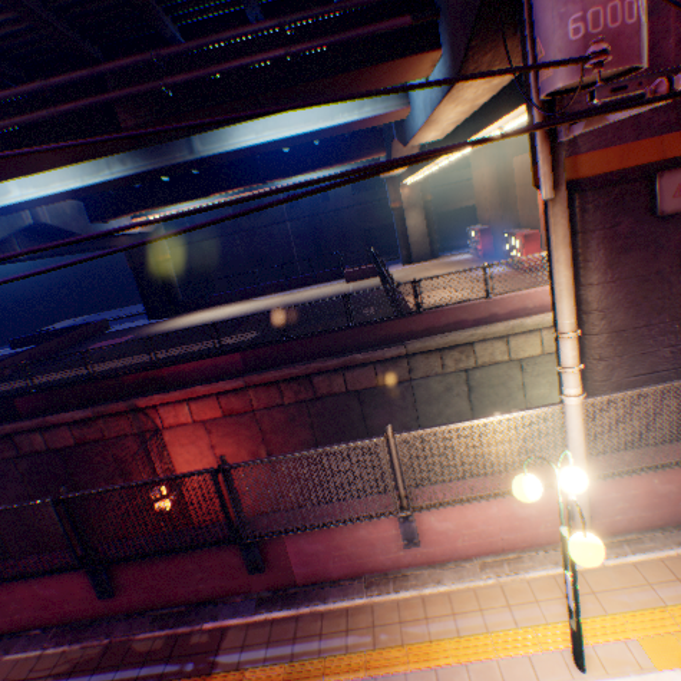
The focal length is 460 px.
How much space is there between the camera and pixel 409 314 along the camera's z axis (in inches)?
659

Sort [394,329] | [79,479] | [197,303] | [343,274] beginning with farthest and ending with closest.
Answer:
[197,303], [343,274], [79,479], [394,329]

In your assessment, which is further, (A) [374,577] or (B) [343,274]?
(B) [343,274]

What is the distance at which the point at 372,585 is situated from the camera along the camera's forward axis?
6.36 meters

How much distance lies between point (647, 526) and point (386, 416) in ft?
37.4

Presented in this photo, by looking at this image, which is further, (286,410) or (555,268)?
(286,410)

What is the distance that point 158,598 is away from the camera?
6.79m

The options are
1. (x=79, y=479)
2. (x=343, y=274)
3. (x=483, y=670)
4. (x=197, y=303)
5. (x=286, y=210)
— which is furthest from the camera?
(x=286, y=210)

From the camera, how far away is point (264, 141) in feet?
50.6

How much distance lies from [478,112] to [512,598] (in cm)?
1209

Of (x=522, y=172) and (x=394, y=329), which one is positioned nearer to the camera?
(x=394, y=329)

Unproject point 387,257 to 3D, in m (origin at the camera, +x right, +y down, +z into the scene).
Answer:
(4.99, -8.69, 48.65)

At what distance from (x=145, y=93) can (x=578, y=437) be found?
10466 mm

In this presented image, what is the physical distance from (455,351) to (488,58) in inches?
389

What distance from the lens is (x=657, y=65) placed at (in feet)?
20.0

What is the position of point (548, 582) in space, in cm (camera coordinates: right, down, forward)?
(268, 314, 582)

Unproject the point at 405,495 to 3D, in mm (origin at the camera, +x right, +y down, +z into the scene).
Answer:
(885, 2133, 6231)

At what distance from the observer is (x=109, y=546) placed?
6.35 metres

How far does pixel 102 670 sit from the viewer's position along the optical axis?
6014mm

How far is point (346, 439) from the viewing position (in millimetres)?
17679

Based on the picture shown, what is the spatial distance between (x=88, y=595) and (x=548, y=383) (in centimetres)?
1543

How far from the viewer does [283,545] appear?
6.48 m

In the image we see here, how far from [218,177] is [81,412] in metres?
15.3
